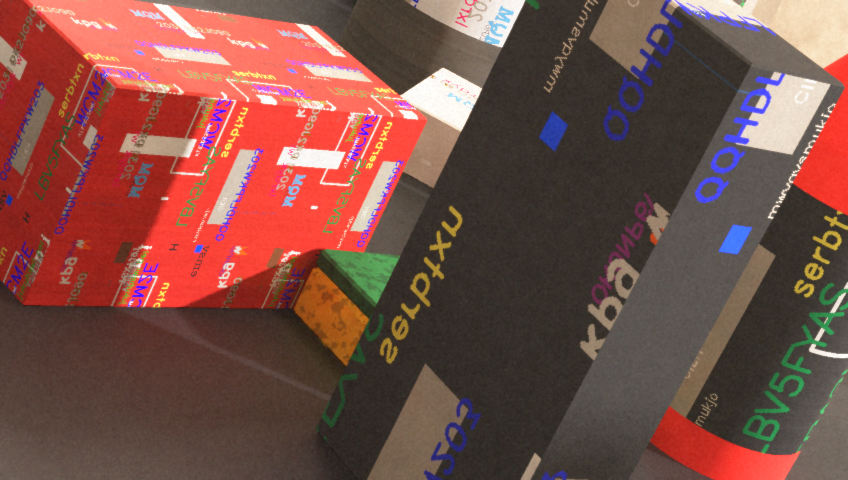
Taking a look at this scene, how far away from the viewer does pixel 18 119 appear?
2.213 ft

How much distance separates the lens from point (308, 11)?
1054 mm

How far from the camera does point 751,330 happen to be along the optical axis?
2.496 feet

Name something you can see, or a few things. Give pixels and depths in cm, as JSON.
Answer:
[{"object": "box", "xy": [184, 155], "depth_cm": 67.8}]

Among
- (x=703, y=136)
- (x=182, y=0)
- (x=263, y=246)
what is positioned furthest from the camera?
(x=182, y=0)

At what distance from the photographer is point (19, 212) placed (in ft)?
2.207

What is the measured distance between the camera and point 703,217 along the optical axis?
590 mm

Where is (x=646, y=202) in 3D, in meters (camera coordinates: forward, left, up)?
(0.590, -0.058, 0.010)

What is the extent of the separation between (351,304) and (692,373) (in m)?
0.125

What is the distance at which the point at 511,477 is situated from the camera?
617mm

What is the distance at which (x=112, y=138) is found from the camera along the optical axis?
2.148 feet

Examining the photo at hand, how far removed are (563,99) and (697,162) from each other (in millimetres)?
53

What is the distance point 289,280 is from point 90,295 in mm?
79

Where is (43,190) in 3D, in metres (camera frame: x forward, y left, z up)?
(0.665, 0.111, 0.014)

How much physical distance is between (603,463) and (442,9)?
15.43 inches

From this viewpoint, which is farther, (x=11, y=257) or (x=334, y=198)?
(x=334, y=198)

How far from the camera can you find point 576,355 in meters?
0.603

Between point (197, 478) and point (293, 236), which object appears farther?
point (293, 236)
